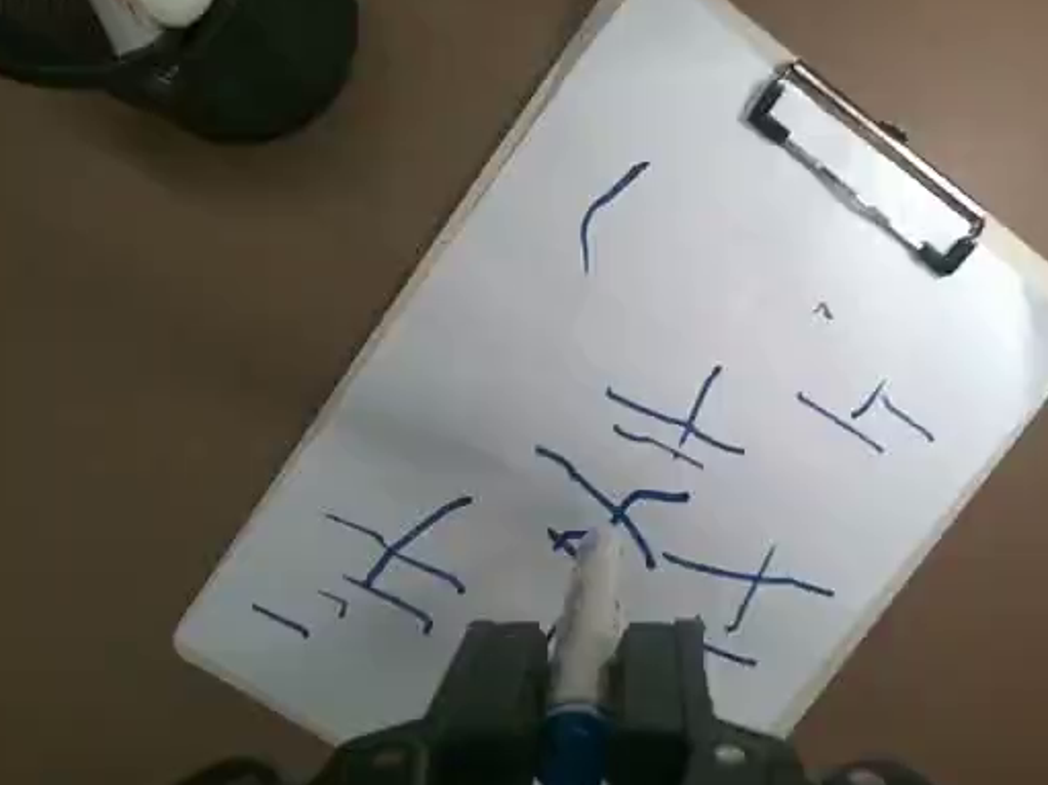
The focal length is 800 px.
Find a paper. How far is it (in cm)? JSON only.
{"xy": [663, 347], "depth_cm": 29.2}
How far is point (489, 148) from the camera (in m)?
0.278
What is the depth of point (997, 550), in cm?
31.7
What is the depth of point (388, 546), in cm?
29.6
